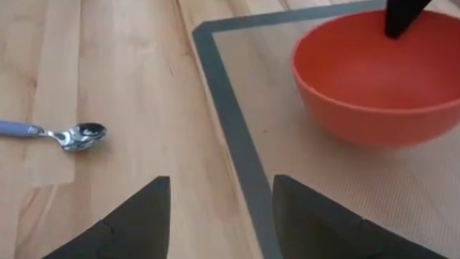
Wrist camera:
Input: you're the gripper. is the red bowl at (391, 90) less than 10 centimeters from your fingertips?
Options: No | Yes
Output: No
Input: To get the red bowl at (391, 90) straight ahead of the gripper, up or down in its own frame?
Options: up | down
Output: down
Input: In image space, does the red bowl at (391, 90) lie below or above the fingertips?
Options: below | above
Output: above
